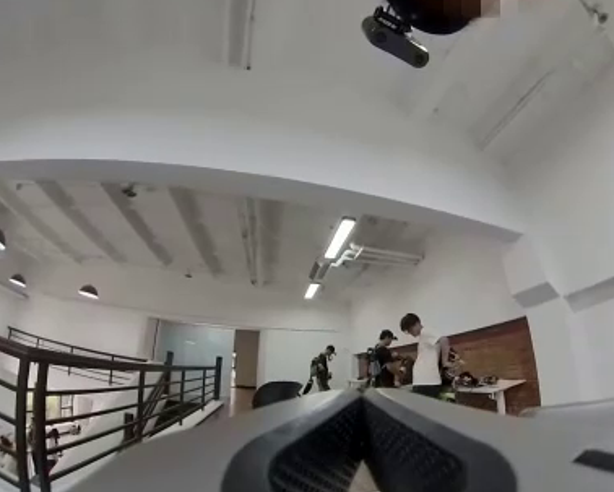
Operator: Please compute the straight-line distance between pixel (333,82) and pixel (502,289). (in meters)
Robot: 2.552 meters
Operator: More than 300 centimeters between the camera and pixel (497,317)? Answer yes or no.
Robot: no
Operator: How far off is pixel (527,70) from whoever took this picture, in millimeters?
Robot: 1329 millimeters
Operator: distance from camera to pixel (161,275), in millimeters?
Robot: 5435 millimeters
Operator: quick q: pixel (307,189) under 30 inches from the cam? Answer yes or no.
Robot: no
